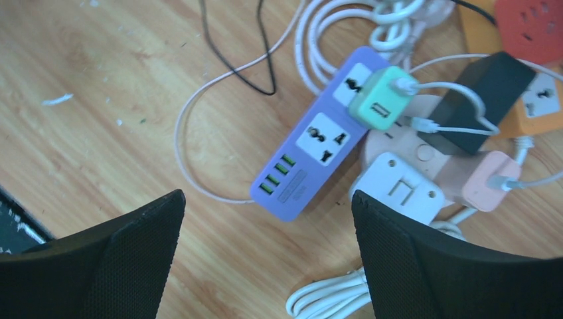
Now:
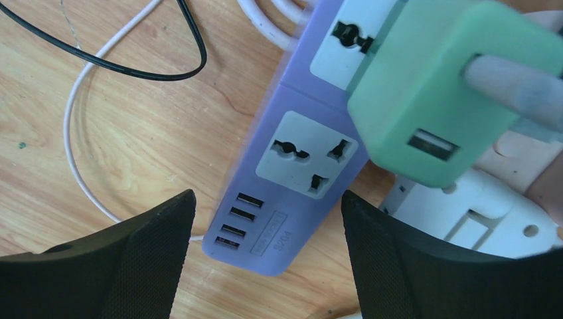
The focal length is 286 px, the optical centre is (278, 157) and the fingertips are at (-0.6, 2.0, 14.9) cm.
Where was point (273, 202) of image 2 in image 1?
[300, 164]
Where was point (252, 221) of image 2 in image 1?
[285, 175]
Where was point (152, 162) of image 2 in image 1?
[222, 145]
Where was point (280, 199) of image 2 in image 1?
[304, 162]
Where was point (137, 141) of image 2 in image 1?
[217, 131]
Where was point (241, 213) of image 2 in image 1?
[280, 168]
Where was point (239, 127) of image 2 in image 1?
[281, 132]
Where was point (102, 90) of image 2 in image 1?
[208, 98]
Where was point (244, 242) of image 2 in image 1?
[276, 190]
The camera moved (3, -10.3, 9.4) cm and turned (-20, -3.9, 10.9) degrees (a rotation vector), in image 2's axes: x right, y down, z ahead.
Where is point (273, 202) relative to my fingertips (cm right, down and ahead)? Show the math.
Same point in image 1: (300, 164)
Lens distortion: small
Without the rotation = (300, 164) rotated by (20, 3.9, -10.9) degrees = (313, 54)
Disparity in y = 54 - 202 = -148 px
Pixels from centre = 54 - 157 = -103 px
Depth = (focal length · move down - pixels from centre · move ahead) / disparity = (286 · (-10.3) - (-103) · 9.4) / (-148) = (-2945.8 - (-968.2)) / (-148) = -1977.6 / (-148) = 13.4 cm
Right of the camera = (x - centre x) · depth / focal length = (273 - 278) · 13.4 / 286 = -0.2 cm
Down from the camera = (y - centre y) · depth / focal length = (202 - 157) · 13.4 / 286 = 2.1 cm
From the fingertips = (right, down, depth) - fingertips = (-0.2, 2.1, 13.4) - (-0.6, 2.0, 14.9) = (0.4, 0.1, -1.5) cm
Would the fingertips close on that exact spot? maybe
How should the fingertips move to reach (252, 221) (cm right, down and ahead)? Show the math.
Same point in image 1: (285, 175)
Lens distortion: small
Without the rotation = (285, 175) rotated by (20, 3.9, -10.9) degrees = (299, 70)
Disparity in y = 70 - 221 = -151 px
Pixels from centre = 70 - 157 = -87 px
Depth = (focal length · move down - pixels from centre · move ahead) / disparity = (286 · (-10.3) - (-87) · 9.4) / (-151) = (-2945.8 - (-817.8)) / (-151) = -2128 / (-151) = 14.1 cm
Right of the camera = (x - centre x) · depth / focal length = (252 - 278) · 14.1 / 286 = -1.3 cm
Down from the camera = (y - centre y) · depth / focal length = (221 - 157) · 14.1 / 286 = 3.2 cm
From the fingertips = (right, down, depth) - fingertips = (-1.3, 3.2, 14.1) - (-0.6, 2.0, 14.9) = (-0.7, 1.2, -0.8) cm
Would the fingertips close on that exact spot? yes
